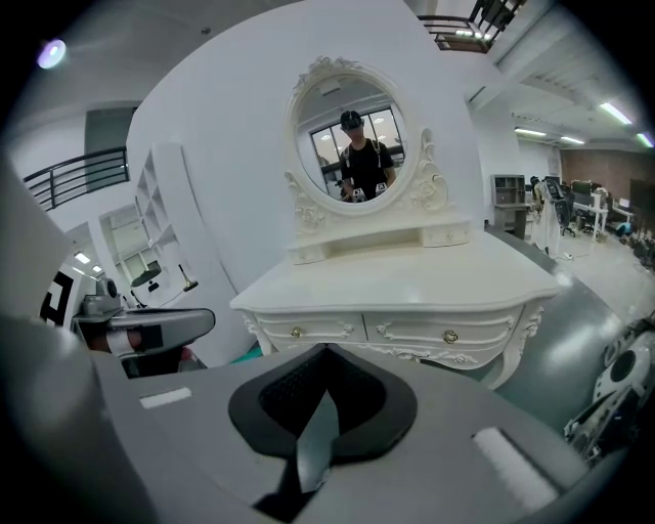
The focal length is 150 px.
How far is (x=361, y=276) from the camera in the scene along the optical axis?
443 millimetres

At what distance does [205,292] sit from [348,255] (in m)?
1.071

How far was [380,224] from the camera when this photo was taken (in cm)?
58.5

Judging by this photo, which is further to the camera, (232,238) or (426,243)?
(232,238)

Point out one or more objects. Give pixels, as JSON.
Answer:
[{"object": "oval mirror", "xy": [358, 137]}]

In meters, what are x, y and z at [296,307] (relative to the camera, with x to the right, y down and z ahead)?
(-0.088, 0.110, 0.397)

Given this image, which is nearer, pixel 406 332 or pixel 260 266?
pixel 406 332

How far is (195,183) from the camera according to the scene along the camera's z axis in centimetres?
84.7

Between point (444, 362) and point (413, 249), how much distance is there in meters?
0.370

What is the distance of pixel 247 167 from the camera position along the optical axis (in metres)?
0.694

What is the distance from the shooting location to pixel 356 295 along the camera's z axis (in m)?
0.370

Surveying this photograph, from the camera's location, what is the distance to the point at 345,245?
631 millimetres

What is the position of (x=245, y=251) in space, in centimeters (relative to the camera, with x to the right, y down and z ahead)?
(-56.4, -9.8, 96.5)

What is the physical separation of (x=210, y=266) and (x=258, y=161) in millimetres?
842

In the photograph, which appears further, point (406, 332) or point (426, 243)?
point (426, 243)

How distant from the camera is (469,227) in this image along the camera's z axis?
40.7 centimetres

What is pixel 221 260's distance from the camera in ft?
3.611

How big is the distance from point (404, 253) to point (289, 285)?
41.2cm
